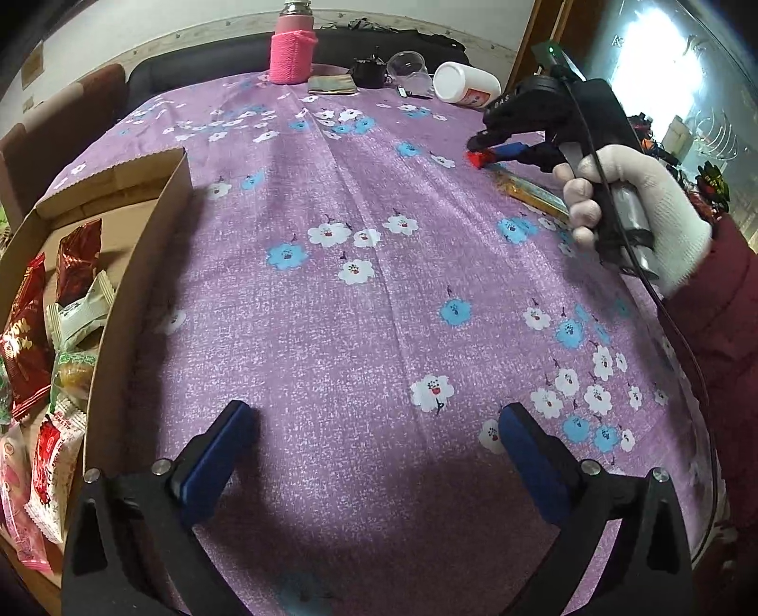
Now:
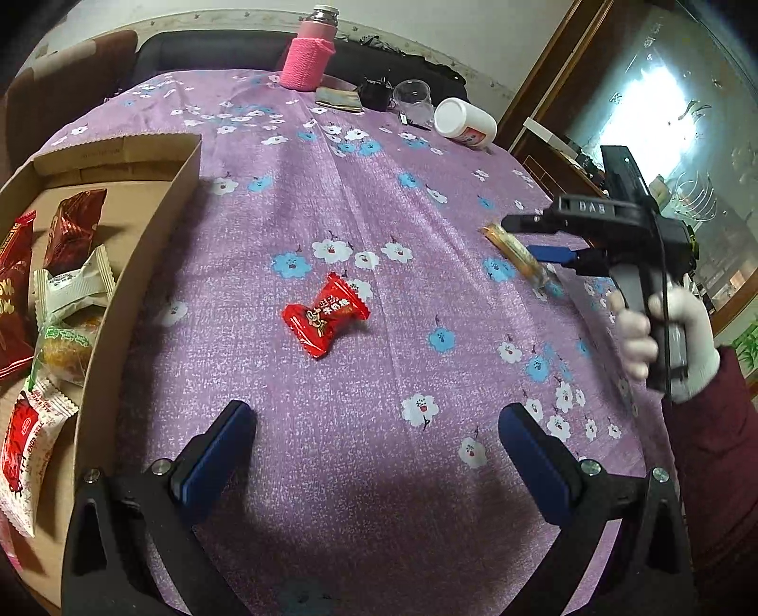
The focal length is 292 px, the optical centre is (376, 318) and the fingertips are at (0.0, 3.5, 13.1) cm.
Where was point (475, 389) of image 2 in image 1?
[497, 364]
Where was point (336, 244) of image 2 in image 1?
[333, 227]
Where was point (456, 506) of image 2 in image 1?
[474, 497]
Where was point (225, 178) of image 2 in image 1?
[218, 182]
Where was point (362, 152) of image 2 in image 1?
[357, 130]
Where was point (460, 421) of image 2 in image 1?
[480, 401]
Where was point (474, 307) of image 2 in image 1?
[492, 272]
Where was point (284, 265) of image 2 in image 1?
[279, 257]
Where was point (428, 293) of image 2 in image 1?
[438, 263]
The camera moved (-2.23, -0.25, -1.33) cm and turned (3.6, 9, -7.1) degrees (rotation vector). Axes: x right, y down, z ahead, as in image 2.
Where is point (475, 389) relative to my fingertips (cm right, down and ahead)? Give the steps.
Match in image 1: (497, 364)
Lens distortion: small
Corrected for the turn = (497, 364) rotated by (-3.6, -9, 7.1) degrees = (440, 392)
Parallax in x = 440 - 475 = -35 px
Pixels from centre = 440 - 376 = 64 px
Depth = (focal length * move right - pixels from centre * move ahead) / parallax = (292 * (-2.23) - 64 * (-1.33)) / (-35) = (-651.16 - (-85.12)) / (-35) = -566.04 / (-35) = 16.2 cm
Right of the camera ≈ 5.8 cm
Down from the camera ≈ 4.2 cm
Offset = (right, down, depth) - fingertips = (5.8, 4.2, 16.2) - (0.0, 3.5, 13.1) = (5.8, 0.7, 3.1) cm
Between the fingers? no
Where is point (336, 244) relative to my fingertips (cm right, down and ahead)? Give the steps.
Match in image 1: (333, 227)
Lens distortion: small
Corrected for the turn = (333, 227) rotated by (-3.6, -9, 7.1) degrees = (297, 237)
Parallax in x = 297 - 336 = -39 px
Pixels from centre = 297 - 376 = -79 px
Depth = (focal length * move right - pixels from centre * move ahead) / parallax = (292 * (-2.23) - (-79) * (-1.33)) / (-39) = (-651.16 - 105.07) / (-39) = -756.23 / (-39) = 19.4 cm
Right of the camera ≈ -2.8 cm
Down from the camera ≈ -5.1 cm
Offset = (right, down, depth) - fingertips = (-2.8, -5.1, 19.4) - (0.0, 3.5, 13.1) = (-2.8, -8.6, 6.3) cm
Between the fingers? no
